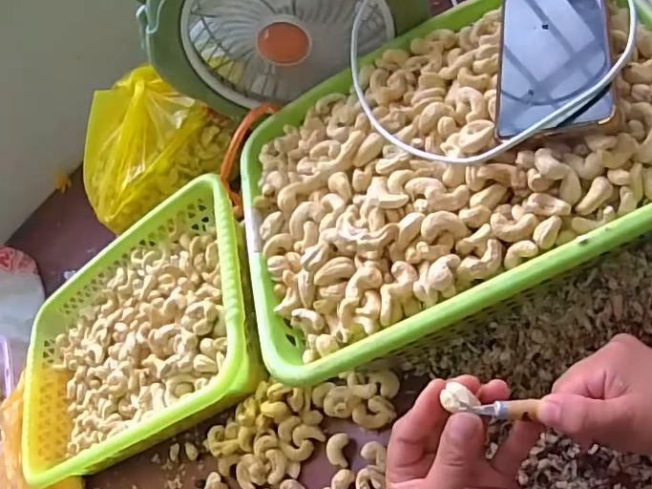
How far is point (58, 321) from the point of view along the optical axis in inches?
25.94

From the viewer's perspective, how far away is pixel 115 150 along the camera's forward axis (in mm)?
656

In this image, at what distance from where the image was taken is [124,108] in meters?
0.65

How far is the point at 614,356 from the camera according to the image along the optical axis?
0.27 metres

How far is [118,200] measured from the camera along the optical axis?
25.91 inches

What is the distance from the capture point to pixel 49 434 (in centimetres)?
57.9

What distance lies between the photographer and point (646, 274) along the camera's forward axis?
1.055 ft

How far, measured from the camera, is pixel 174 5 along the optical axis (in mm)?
480

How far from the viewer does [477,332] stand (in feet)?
1.33
